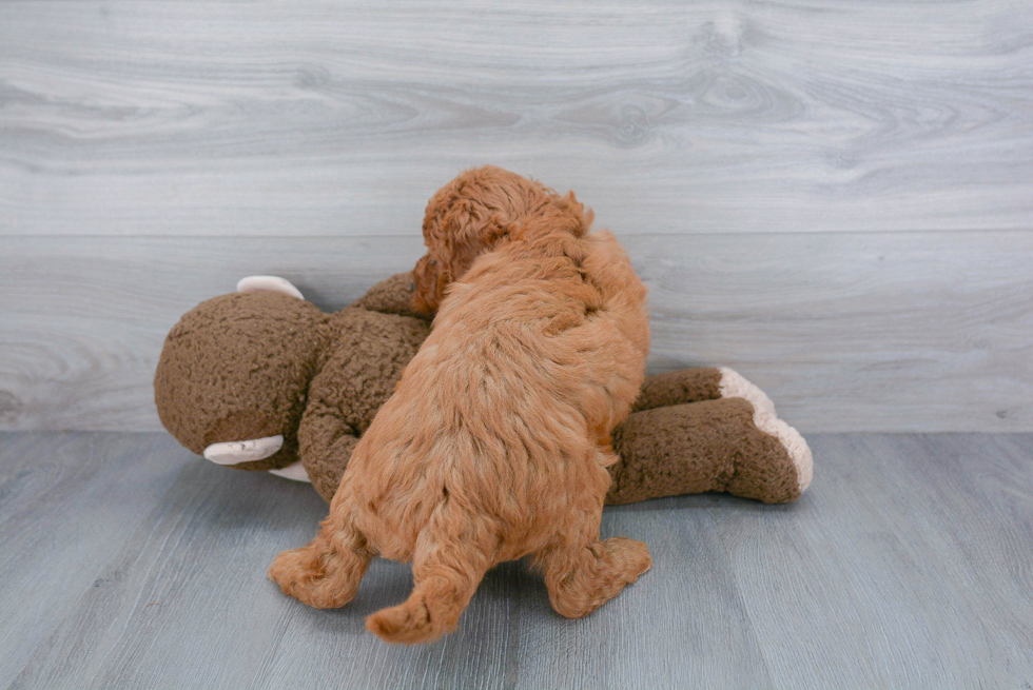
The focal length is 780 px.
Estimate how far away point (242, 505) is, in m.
0.647
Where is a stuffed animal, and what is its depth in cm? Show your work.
Position in the image: (359, 357)
Opposite edges: (159, 362), (807, 452)
Span in pixels = sqrt((807 - 159)^2 + (452 - 362)^2) = 654 px
Actual span ≈ 50.0 cm
Distance from the camera = focal length * actual span / span in pixels = 780 * 50.0 / 654 = 59.6 cm
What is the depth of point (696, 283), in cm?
67.7
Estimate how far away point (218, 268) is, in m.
0.685
